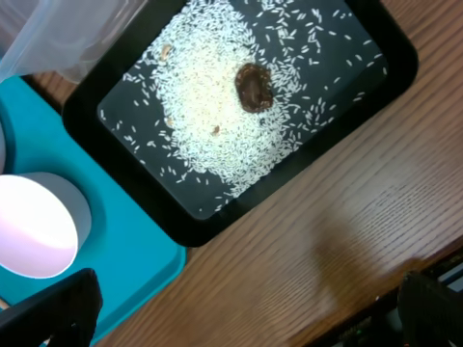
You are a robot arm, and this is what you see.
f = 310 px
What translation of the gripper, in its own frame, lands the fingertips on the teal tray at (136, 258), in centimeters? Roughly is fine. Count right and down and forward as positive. [-14, 18, 23]
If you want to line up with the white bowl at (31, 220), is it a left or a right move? left
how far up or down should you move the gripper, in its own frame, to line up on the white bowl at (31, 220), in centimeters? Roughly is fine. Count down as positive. 13
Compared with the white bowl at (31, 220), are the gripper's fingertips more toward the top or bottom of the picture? bottom
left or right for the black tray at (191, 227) left
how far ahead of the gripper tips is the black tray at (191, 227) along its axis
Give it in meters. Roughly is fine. 0.21
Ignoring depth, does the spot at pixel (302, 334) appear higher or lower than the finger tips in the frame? lower
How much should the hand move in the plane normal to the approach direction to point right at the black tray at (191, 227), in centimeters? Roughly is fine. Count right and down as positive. [-6, 13]
